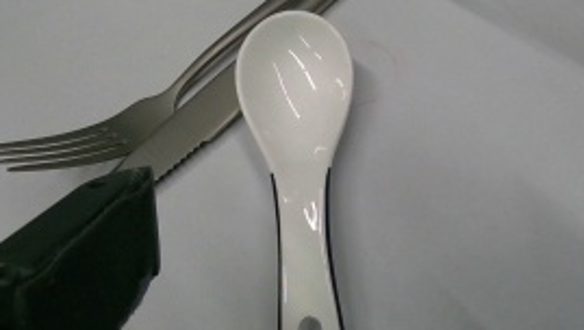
what is distance of the point at (33, 198) to the camera
Reply in plain English. The depth is 17.3 cm.
the point at (96, 168) vs the point at (452, 298), which is further away
Reply in plain English. The more distant is the point at (96, 168).
For this image, determine the depth of the point at (44, 83). Reply in plain English. Its depth is about 21.1 cm.
Tell me the distance between the point at (96, 168) and the point at (33, 198). Reply in plain English. 2.3 cm
Estimate the distance from the camera to the point at (504, 107). Reply in plain English. Looks like 16.4 cm.
Depth estimate for the point at (407, 231), please. Reply in plain English. Somewhere near 14.2 cm.
distance camera the point at (404, 198)
Reply in plain English. The camera is 14.9 cm from the point at (404, 198).
Estimate how far the point at (44, 83) lies from the point at (404, 198) in the physical scene. Reply in plain English. Around 16.2 cm, point to point.
